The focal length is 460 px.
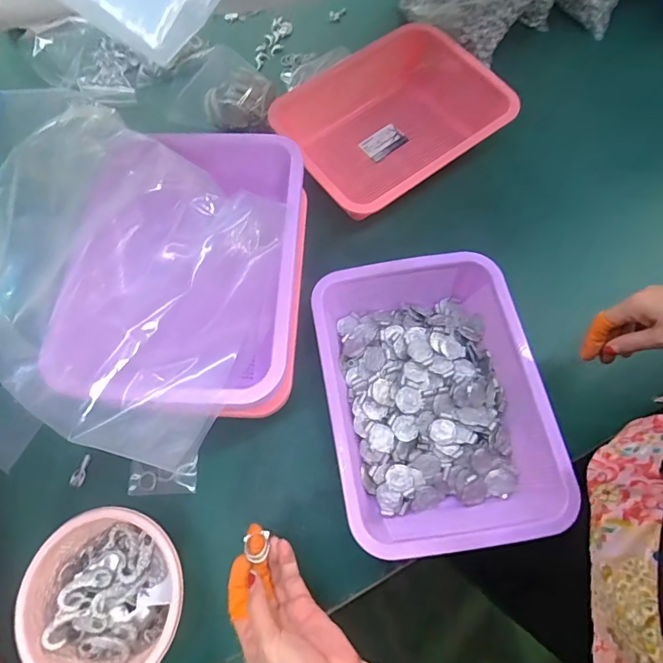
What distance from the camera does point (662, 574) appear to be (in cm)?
35.9

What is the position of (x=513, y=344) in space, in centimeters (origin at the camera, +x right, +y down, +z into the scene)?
(20.9, 1.3, 55.7)

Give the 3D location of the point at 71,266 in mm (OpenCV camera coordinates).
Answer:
(-259, -65, 438)

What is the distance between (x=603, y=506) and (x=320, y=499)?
282 mm

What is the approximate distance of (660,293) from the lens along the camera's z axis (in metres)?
0.47

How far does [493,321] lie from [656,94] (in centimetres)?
63.1

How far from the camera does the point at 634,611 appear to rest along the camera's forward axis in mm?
370

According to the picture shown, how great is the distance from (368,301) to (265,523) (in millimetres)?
299

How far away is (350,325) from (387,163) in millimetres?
289

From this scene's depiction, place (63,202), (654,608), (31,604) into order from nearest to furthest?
(654,608) → (31,604) → (63,202)

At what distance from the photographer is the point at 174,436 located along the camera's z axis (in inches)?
21.94

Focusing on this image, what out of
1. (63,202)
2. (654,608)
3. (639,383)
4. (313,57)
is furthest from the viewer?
(313,57)

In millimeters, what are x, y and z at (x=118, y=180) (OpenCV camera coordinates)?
(-243, -172, 497)

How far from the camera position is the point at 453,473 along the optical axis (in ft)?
1.77

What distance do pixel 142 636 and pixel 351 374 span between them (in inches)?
13.48

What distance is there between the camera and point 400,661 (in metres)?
1.21

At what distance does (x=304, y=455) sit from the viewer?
565 mm

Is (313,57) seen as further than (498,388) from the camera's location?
Yes

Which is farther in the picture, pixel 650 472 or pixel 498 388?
pixel 498 388

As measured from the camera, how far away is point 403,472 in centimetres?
54.4

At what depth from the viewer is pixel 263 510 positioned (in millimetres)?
567

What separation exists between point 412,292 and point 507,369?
0.473 ft

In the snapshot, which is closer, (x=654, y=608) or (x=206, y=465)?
(x=654, y=608)
